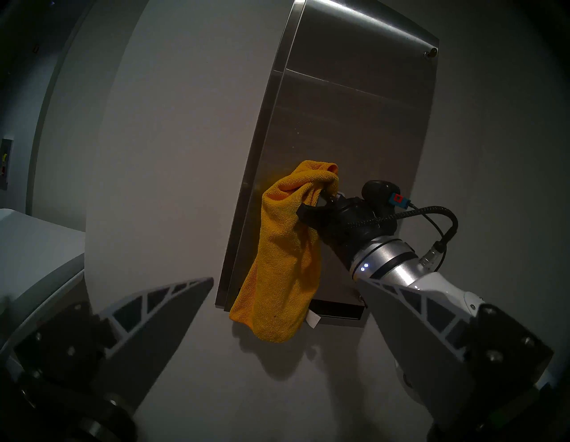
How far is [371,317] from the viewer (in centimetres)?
51.3

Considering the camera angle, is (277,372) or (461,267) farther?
(461,267)

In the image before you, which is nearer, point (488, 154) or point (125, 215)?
point (125, 215)

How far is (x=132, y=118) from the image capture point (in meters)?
0.345

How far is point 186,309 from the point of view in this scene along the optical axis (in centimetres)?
8.6

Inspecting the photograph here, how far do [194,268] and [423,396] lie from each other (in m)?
0.415

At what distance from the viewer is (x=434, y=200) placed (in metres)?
0.492

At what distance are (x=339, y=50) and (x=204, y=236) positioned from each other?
413 mm

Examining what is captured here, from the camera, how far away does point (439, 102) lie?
0.448 metres

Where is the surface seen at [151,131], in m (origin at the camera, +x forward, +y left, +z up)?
(0.354, 0.236, 0.161)

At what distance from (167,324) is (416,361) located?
9.0 cm

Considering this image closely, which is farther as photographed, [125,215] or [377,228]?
[125,215]

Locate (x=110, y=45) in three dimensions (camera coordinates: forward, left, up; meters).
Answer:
(0.505, 0.551, 0.558)

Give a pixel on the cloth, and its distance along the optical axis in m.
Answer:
(283,255), 0.312 m

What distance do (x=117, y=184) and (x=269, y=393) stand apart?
581 millimetres

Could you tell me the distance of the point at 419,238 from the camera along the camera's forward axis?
1.646 feet

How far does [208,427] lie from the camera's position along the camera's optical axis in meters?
0.486

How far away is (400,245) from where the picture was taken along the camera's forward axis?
23.2 centimetres
